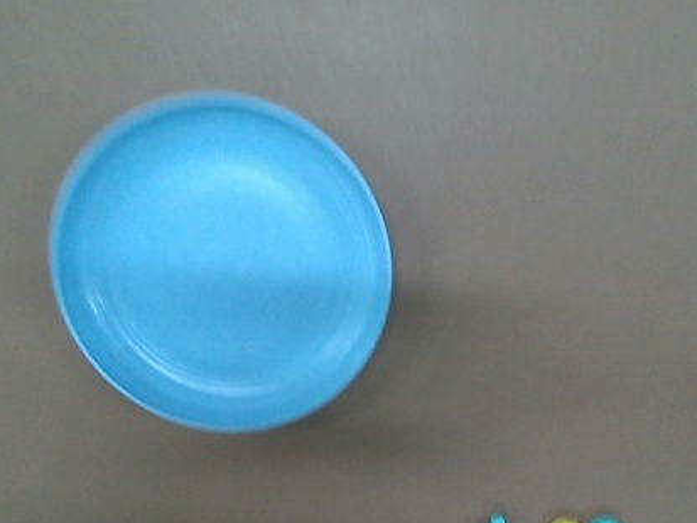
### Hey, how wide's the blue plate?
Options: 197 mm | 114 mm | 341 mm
197 mm

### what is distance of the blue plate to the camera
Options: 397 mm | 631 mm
397 mm

